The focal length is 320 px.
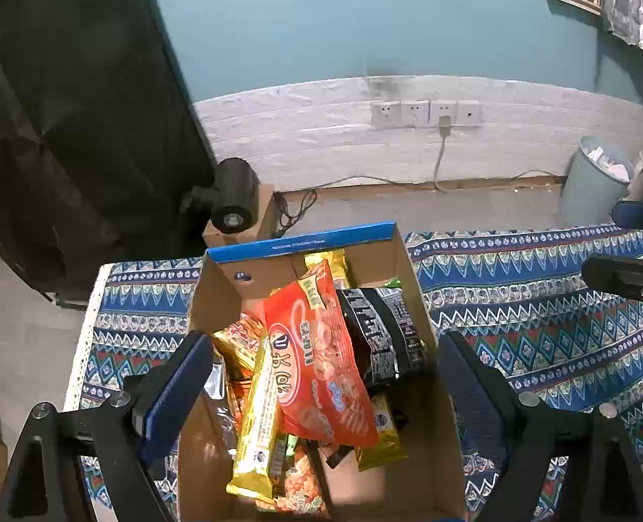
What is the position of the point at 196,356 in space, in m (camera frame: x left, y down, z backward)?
(0.043, 0.034, -0.100)

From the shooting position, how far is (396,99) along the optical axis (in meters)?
0.79

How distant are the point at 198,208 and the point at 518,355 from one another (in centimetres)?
82.7

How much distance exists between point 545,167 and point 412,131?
0.57 m

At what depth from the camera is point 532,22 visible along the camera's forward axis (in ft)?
1.72

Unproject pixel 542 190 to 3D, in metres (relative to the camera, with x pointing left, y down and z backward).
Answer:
(-0.854, -0.261, -0.974)

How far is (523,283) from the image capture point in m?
0.39

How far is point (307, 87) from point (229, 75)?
222 millimetres

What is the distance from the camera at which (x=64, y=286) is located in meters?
0.67

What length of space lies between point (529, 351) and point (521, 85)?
31.81 inches

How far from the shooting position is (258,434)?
0.795ft

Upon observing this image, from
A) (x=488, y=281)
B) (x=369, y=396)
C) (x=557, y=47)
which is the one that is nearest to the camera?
(x=369, y=396)

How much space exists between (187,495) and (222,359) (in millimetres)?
145

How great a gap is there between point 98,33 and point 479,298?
83.0 cm

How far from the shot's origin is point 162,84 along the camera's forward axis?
627mm

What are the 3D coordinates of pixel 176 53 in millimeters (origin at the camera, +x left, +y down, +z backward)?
(401, -563, -653)

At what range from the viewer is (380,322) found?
257mm

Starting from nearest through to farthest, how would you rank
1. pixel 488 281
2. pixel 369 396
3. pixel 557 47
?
pixel 369 396, pixel 488 281, pixel 557 47

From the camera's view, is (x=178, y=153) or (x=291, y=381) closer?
(x=291, y=381)

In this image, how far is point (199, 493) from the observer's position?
22.1cm

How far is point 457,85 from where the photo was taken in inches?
28.84

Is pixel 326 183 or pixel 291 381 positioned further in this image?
pixel 326 183

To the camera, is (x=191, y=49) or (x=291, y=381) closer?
(x=291, y=381)
